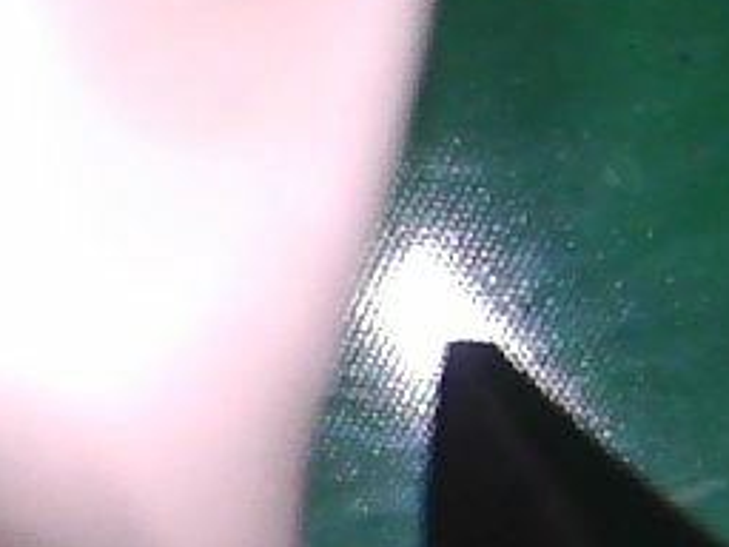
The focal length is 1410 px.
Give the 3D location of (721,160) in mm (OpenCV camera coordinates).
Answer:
(37, -12, 151)

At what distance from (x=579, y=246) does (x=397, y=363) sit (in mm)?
26

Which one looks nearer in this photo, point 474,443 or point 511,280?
point 474,443

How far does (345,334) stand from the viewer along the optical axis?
0.554ft

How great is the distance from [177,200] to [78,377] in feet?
0.046

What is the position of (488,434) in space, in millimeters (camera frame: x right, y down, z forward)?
(9, 11, 103)

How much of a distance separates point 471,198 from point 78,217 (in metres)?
0.069

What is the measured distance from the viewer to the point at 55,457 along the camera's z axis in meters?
0.097

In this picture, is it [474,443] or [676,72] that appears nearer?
[474,443]

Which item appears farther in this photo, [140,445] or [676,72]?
[676,72]

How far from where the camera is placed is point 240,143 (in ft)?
0.305

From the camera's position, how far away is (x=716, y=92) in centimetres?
14.6

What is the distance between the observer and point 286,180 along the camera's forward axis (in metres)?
0.097

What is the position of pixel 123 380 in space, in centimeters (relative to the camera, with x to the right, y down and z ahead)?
(-1.6, 0.7, 9.6)

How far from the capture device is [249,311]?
0.098 metres

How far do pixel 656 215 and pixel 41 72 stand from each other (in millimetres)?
85

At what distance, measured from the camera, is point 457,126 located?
0.149m

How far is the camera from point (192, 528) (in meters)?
0.100

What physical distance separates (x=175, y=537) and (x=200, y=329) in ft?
0.048

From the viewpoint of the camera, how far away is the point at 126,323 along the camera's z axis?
9.5 cm
